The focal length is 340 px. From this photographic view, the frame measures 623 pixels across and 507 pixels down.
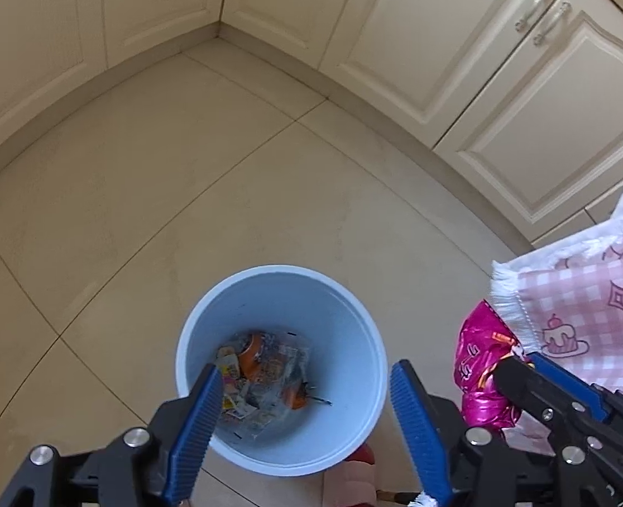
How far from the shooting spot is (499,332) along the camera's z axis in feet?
0.524

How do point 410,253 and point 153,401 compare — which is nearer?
point 153,401

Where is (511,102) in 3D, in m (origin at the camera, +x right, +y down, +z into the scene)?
(0.465, -0.364, 0.655)

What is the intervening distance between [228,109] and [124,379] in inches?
27.54

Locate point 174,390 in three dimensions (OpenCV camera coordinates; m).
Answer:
(-0.237, 0.232, 0.525)

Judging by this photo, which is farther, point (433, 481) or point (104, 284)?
point (104, 284)

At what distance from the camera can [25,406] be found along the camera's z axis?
0.413 metres

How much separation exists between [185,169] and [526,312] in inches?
27.89

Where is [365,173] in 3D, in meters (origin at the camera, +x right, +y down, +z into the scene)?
(0.143, -0.213, 0.885)

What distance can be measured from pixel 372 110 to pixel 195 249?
2.070 ft

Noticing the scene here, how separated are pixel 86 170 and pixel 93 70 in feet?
0.931

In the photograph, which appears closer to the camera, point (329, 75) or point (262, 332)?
point (262, 332)

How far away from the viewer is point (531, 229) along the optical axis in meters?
0.840

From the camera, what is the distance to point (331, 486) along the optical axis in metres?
0.497

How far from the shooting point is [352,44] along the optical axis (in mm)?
791

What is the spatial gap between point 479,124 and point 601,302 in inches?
26.86

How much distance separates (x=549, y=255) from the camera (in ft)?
1.022

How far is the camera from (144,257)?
0.613m

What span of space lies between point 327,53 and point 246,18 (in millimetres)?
304

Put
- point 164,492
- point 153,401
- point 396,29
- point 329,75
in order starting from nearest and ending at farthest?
point 164,492
point 153,401
point 396,29
point 329,75

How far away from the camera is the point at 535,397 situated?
0.112 meters

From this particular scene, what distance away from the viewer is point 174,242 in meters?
0.645

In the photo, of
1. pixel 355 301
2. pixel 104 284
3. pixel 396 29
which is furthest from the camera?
pixel 396 29
